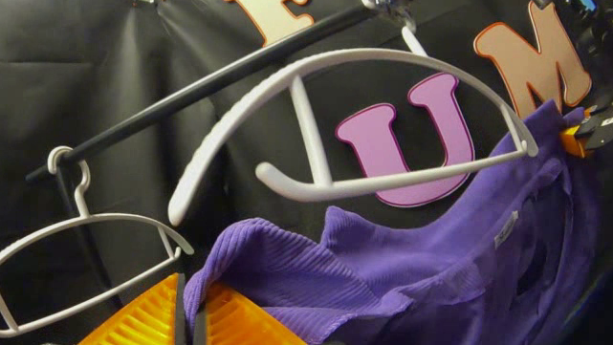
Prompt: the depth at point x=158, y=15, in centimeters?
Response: 84.8 cm

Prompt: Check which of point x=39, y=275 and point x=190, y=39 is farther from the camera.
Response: point x=190, y=39

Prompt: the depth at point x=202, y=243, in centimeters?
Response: 60.7 cm

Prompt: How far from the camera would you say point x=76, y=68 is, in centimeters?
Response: 50.8 cm

